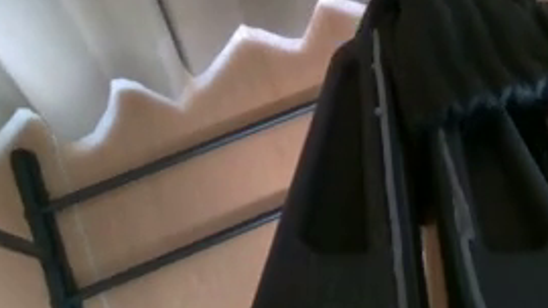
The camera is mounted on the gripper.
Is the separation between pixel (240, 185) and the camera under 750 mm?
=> No
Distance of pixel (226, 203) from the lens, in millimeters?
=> 1252 mm or so.
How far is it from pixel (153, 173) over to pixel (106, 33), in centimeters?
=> About 31.2 cm.
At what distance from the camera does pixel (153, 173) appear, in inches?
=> Maybe 49.7 in.
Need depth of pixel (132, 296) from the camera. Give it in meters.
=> Depth: 1.220 m.
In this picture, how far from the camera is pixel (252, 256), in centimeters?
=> That's 123.0 cm.
